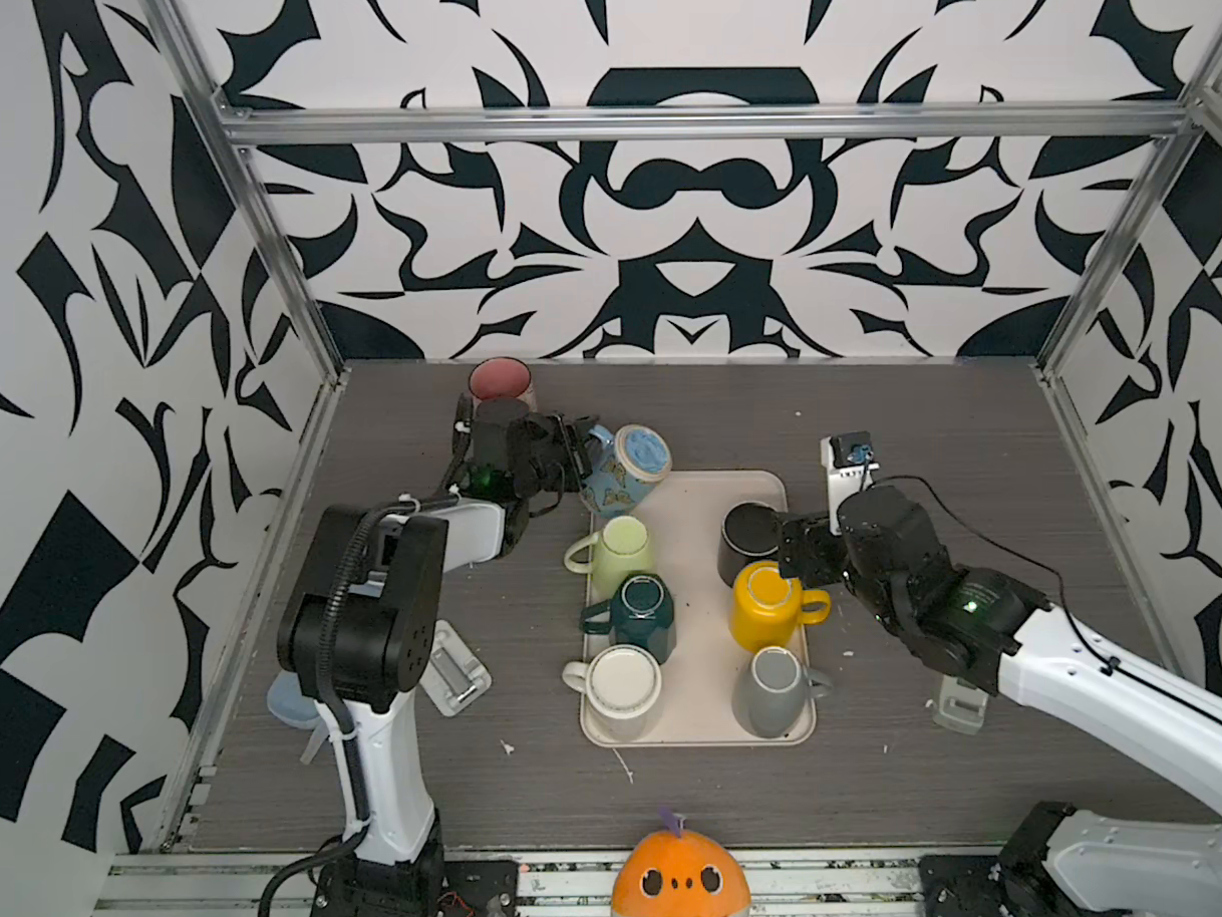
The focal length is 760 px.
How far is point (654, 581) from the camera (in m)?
0.858
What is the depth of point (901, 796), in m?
0.829
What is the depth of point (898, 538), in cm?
57.6
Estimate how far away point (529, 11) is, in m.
0.865
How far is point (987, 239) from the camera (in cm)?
111.0
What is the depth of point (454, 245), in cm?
112.1
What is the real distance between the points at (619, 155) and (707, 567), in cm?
55.9
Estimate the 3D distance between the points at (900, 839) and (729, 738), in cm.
20.1
